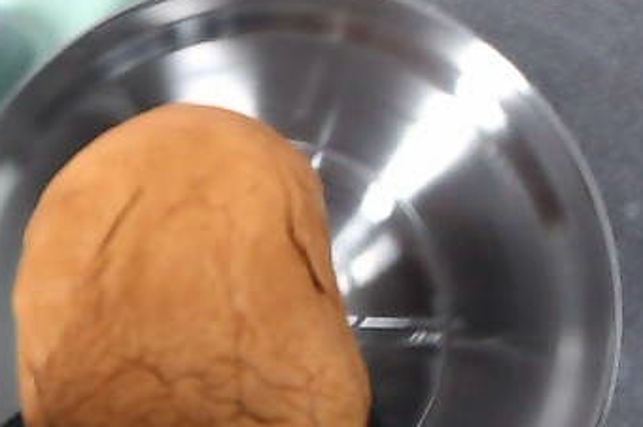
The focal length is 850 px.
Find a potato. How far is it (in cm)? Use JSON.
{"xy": [195, 392], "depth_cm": 10.6}
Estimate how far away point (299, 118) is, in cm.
22.9
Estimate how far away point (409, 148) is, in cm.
22.2
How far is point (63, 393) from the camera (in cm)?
10.8
